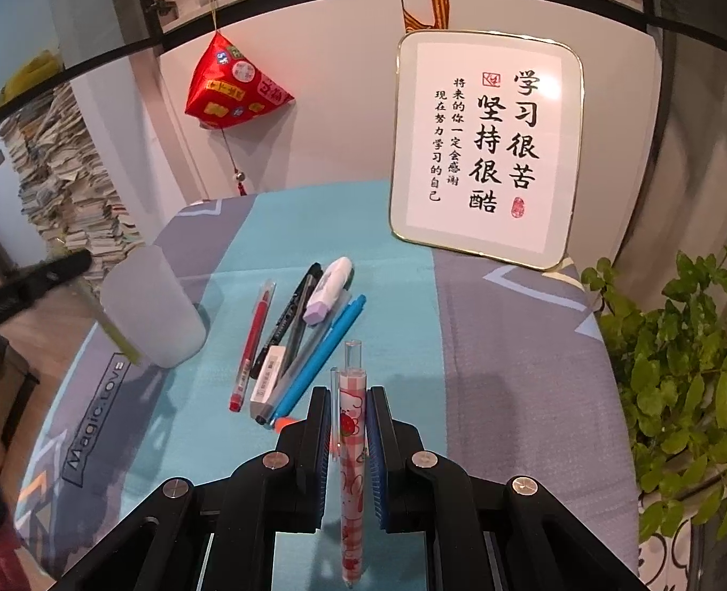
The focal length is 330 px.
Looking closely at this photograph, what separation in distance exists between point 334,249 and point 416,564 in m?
0.31

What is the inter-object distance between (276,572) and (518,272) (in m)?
0.33

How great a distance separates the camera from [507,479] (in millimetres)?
179

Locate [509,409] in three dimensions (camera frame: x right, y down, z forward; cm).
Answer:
(10.9, 8.2, 21.5)

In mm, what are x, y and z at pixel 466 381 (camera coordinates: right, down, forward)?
(79, 65, 237)

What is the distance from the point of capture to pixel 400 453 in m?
0.08

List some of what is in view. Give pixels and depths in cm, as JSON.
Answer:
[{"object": "frosted cup", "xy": [155, 312], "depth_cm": 23.7}, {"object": "framed calligraphy board", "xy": [485, 146], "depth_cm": 28.6}, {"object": "red pen", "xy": [251, 341], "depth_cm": 28.2}, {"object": "blue pen", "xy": [319, 364], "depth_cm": 25.9}, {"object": "pink patterned pen", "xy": [352, 476], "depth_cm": 10.5}]

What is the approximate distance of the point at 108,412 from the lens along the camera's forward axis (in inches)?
9.51

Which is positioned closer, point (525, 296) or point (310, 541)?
point (310, 541)

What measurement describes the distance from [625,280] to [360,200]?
0.81 metres

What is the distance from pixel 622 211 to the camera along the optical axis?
600 millimetres

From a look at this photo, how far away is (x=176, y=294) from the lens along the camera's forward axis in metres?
0.26

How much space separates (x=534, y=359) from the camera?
0.786 ft

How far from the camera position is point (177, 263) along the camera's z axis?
398 millimetres

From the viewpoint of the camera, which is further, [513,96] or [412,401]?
[513,96]

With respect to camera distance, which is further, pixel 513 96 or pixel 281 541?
pixel 513 96

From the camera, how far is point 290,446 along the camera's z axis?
0.08 metres

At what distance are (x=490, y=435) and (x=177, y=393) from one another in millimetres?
264
